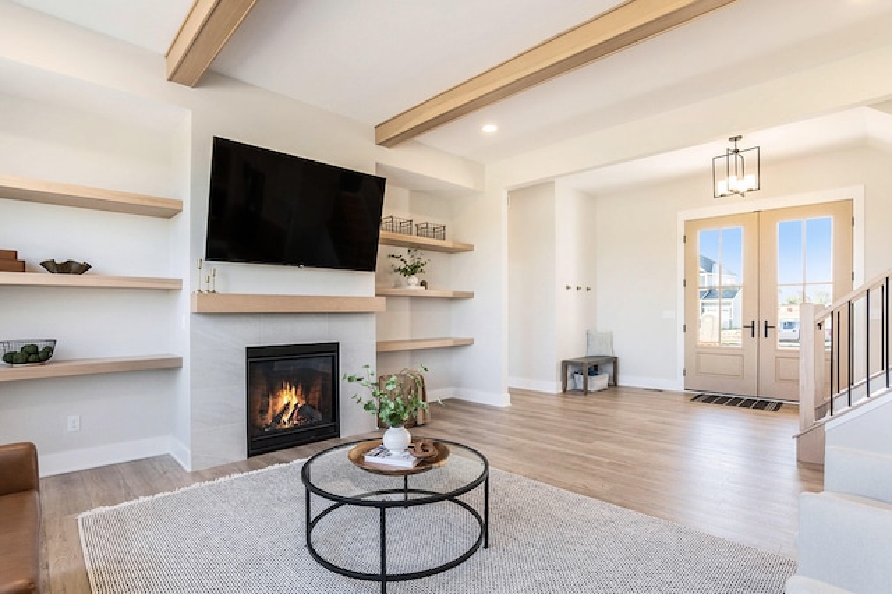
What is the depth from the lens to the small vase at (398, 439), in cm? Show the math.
Edges: (382, 439), (411, 439)
True size across the view ≈ 14.9 cm
Apparent size = 411 − 382 = 29 px
Focal length ≈ 470 px
Depth = focal length × true size / apparent size = 470 × 14.9 / 29 = 241.5 cm
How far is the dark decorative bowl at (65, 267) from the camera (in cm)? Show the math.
Edges: (40, 265), (91, 267)
True size across the view ≈ 35.4 cm
Apparent size = √((91 − 40)² + (267 − 265)²) = 51 px
Depth = focal length × true size / apparent size = 470 × 35.4 / 51 = 326.2 cm
